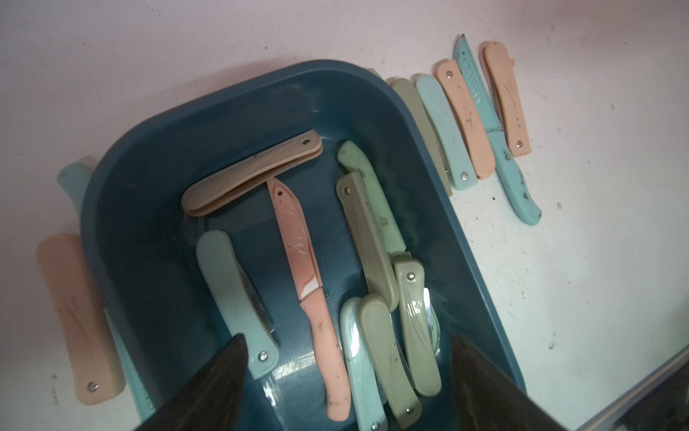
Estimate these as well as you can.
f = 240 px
Determine whether point 79,359 or point 266,89 is closer to the camera. point 266,89
Determine whether point 456,283 or point 412,21 is closer to the camera. point 456,283
Determine whether point 130,262 or point 206,138 is closer to the camera. point 130,262
I want to know how far point 147,37 is from the camera. Use millimetres. No need to be exact. 168
